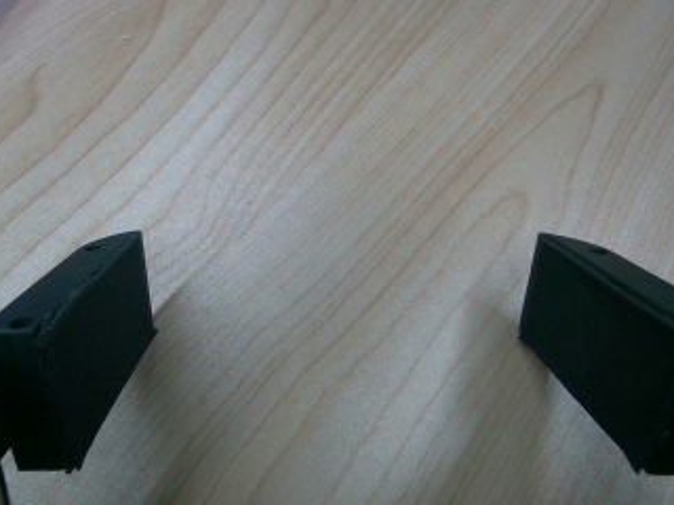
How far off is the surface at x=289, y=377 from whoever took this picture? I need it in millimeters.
95 mm
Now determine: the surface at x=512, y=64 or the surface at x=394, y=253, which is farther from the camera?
the surface at x=512, y=64
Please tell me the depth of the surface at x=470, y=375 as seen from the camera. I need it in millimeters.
98 mm
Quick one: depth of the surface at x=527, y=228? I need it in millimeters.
115 mm
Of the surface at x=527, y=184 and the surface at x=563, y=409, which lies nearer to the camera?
the surface at x=563, y=409
